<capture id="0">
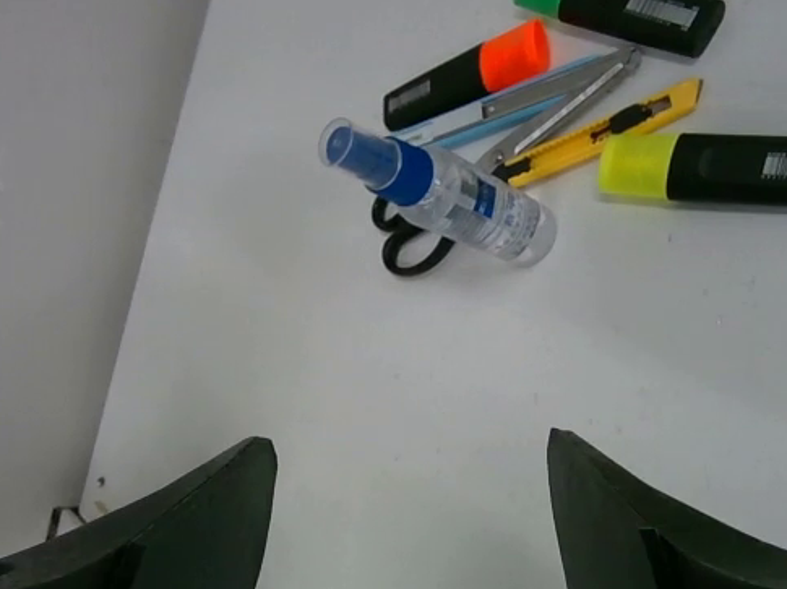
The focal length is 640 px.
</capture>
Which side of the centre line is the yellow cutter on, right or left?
right
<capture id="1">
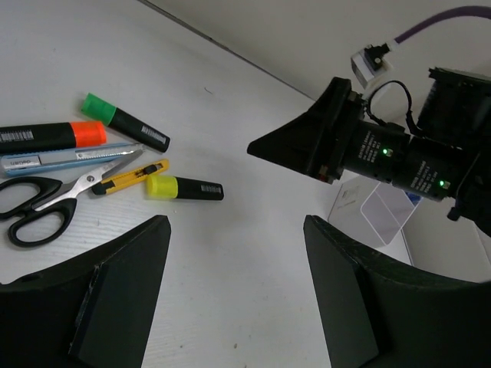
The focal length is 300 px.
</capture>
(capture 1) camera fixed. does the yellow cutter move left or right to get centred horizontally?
right
